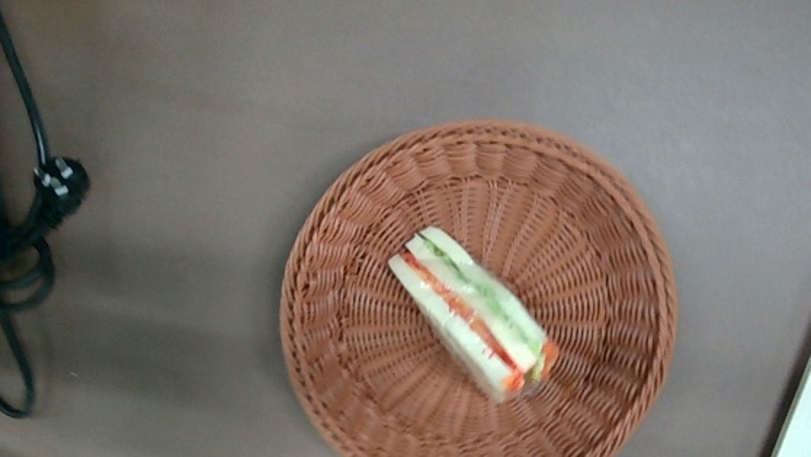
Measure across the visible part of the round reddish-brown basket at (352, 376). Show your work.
Real span ≈ 29.0 cm
Edges: (287, 361), (670, 263)
Span in pixels = √((670 - 287)² + (361 - 263)²) = 395 px
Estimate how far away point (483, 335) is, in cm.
36.2
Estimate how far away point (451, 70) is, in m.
0.428
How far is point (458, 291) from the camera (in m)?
0.388
